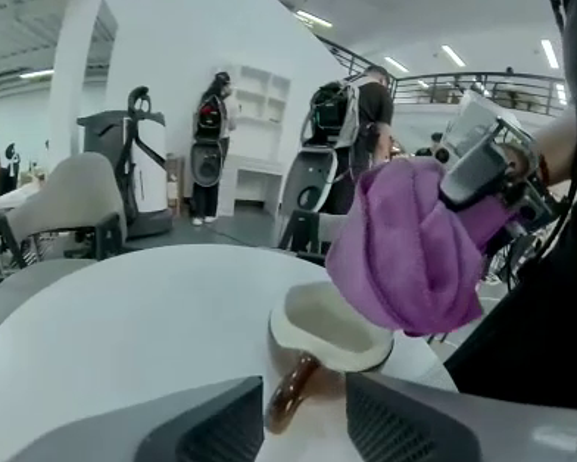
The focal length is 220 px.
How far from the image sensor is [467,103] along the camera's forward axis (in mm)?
169

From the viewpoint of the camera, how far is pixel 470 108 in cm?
16.8

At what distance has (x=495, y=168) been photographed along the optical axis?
0.427ft

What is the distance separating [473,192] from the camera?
13.0cm

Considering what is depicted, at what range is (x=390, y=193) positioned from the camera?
0.14 m

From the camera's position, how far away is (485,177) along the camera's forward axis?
0.13 metres

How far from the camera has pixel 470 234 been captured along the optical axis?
136mm
